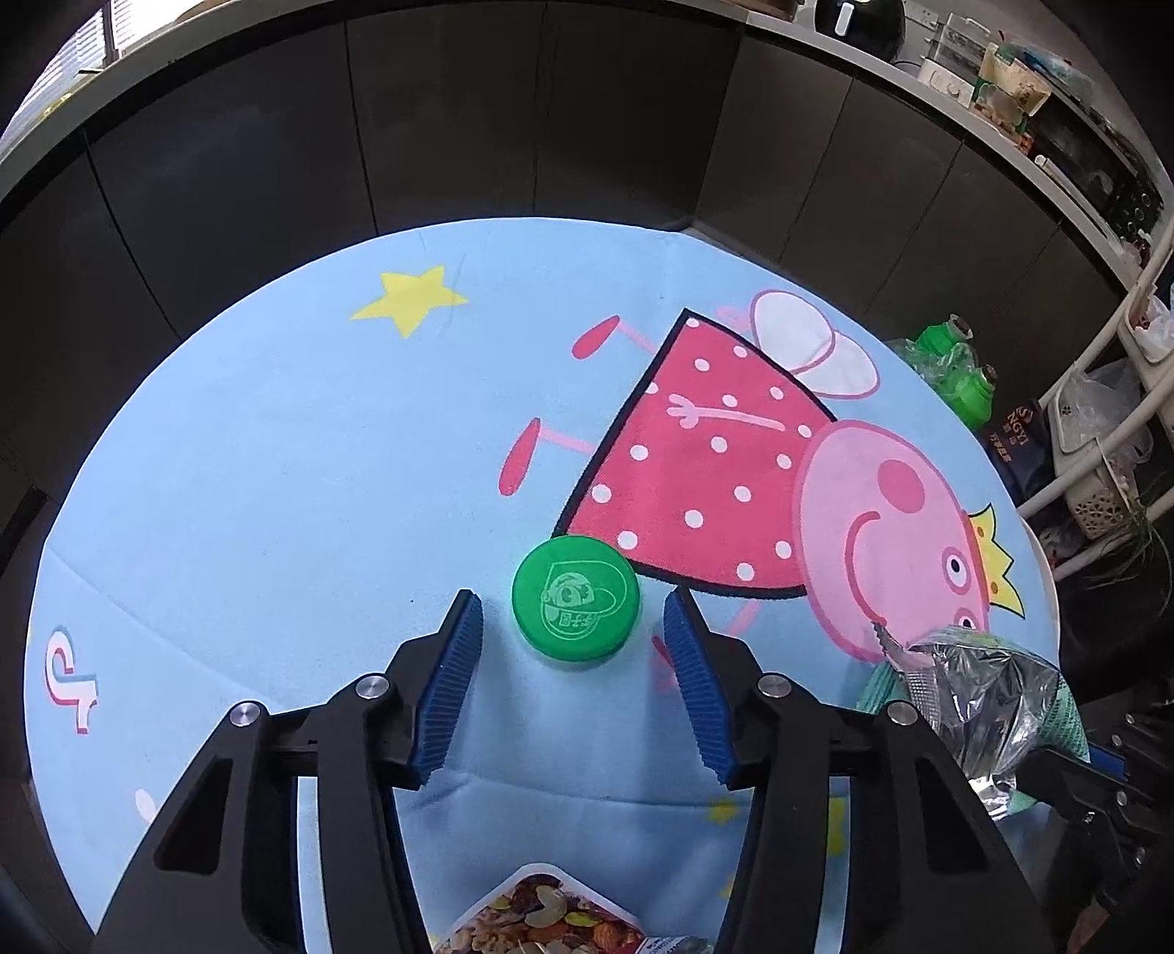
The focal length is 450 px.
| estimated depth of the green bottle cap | 12.5cm |
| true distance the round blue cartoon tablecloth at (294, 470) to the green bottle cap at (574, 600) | 11.3cm |
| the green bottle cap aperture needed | 3.7cm |
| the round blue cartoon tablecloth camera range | 14.4cm |
